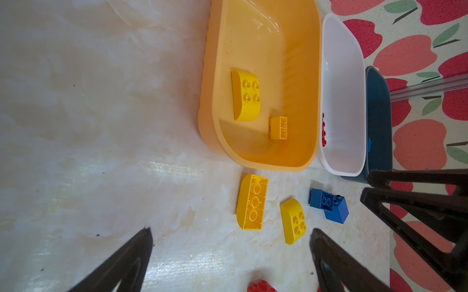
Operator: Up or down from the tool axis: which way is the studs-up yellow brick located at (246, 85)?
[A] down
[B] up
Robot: [B]
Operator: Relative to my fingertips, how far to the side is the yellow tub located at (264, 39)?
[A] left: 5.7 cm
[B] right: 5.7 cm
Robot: [B]
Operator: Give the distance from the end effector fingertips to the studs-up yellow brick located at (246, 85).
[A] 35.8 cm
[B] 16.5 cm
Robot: [B]
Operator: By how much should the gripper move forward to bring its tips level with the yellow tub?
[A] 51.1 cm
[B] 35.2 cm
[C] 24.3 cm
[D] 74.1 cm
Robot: [C]
